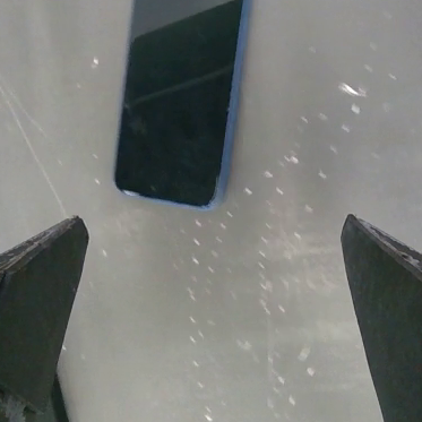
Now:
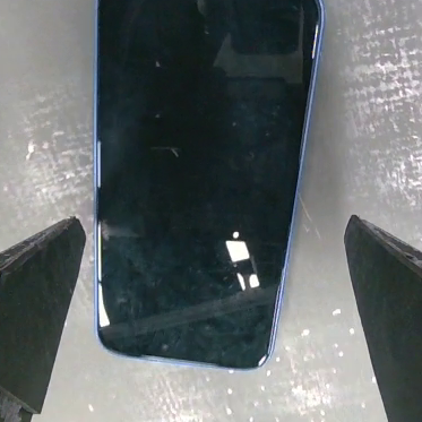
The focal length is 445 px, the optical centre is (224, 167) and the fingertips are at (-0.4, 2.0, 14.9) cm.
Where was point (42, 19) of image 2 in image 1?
out of view
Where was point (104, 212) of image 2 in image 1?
[127, 96]
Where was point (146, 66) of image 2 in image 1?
[157, 14]
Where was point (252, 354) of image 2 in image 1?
[206, 195]
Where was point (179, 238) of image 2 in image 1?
[166, 110]
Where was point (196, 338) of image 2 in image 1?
[172, 182]
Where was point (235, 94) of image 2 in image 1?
[202, 23]
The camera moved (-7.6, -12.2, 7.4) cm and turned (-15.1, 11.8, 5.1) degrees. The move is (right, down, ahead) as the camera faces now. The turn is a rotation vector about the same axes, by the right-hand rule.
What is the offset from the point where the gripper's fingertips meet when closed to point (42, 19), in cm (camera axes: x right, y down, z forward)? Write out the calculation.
In image 1: out of view, so can't triangulate
Estimated depth ≈ 14.6 cm
Right of the camera = (x − centre x) × depth / focal length = (42 − 224) × 14.6 / 445 = -6.0 cm
Down from the camera = (y − centre y) × depth / focal length = (19 − 167) × 14.6 / 445 = -4.9 cm
Offset = (right, down, depth) − fingertips = (-6.0, -4.9, 14.6) − (-0.4, 2.0, 14.9) = (-5.6, -6.9, -0.3) cm
Between the fingers? no
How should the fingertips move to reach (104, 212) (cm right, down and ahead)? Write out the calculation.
In image 1: (127, 96)
Lens distortion: small
Corrected for the turn = (127, 96) rotated by (15.1, -11.8, -5.1) degrees = (-1, -28)
Parallax in y = -28 − 212 = -240 px
Pixels from centre = -28 − 167 = -195 px
Depth = (focal length × move down − pixels from centre × move ahead) / parallax = (445 × (-12.2) − (-195) × 7.4) / (-240) = (-5429 − (-1443)) / (-240) = -3986 / (-240) = 16.6 cm
Right of the camera = (x − centre x) × depth / focal length = (104 − 224) × 16.6 / 445 = -4.5 cm
Down from the camera = (y − centre y) × depth / focal length = (212 − 167) × 16.6 / 445 = 1.7 cm
Offset = (right, down, depth) − fingertips = (-4.5, 1.7, 16.6) − (-0.4, 2.0, 14.9) = (-4.1, -0.3, 1.7) cm
Between the fingers? maybe
